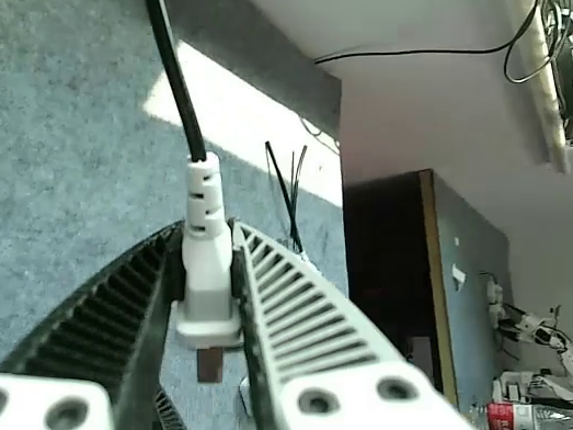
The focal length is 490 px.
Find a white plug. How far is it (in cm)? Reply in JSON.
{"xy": [208, 323], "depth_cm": 11.9}
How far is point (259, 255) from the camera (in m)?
0.116
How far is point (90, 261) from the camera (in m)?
0.323
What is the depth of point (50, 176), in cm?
31.3
